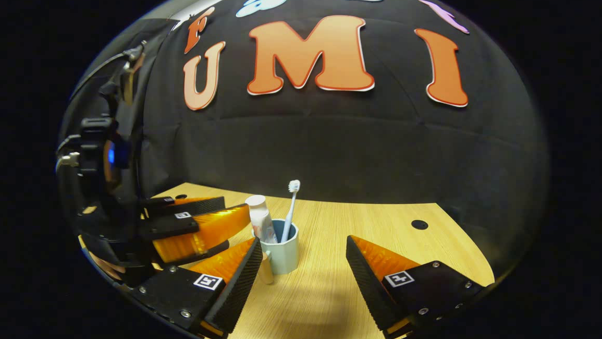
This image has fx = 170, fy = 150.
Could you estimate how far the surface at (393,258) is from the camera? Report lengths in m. 0.091 m
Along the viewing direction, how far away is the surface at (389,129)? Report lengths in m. 0.372 m
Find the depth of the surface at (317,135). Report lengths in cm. 43.5 cm
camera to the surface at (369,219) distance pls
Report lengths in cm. 38.9 cm
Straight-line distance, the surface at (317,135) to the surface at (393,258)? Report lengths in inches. 15.2 in
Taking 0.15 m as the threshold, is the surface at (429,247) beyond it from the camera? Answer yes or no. yes
